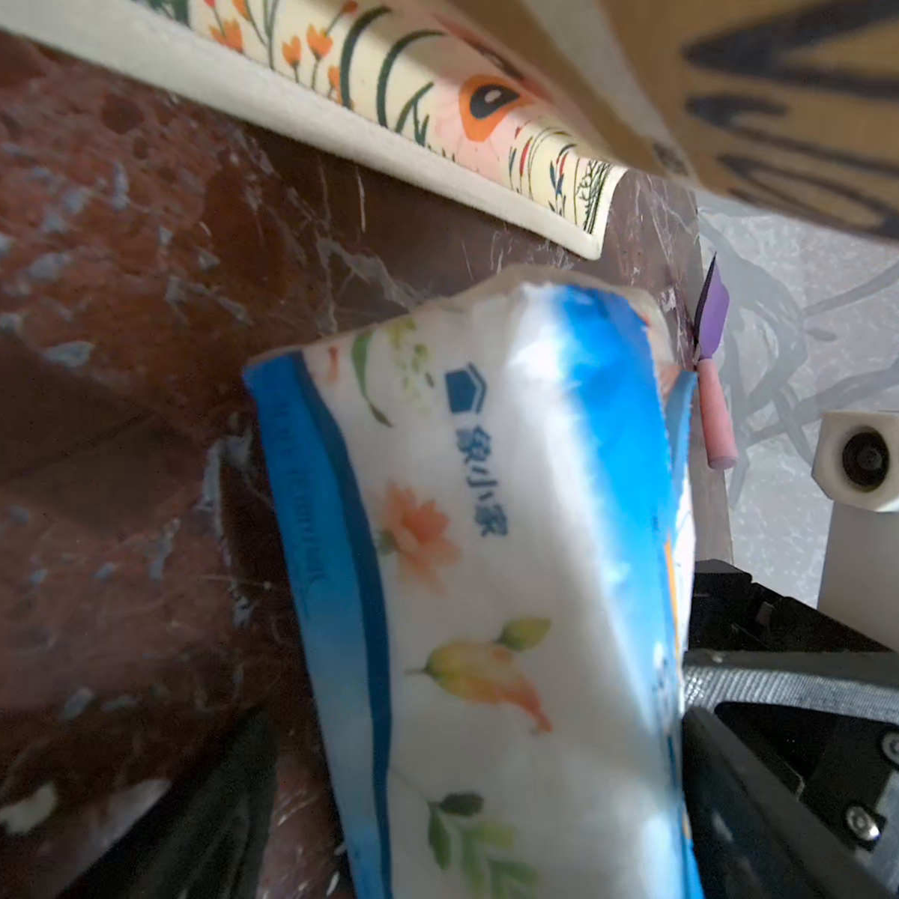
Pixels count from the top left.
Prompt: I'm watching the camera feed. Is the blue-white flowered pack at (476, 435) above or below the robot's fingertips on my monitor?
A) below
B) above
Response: B

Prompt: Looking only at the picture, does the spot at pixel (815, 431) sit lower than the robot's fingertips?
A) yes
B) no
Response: B

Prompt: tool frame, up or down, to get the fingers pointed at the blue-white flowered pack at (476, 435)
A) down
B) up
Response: B

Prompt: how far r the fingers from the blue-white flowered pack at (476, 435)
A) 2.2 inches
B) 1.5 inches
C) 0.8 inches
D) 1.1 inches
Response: A

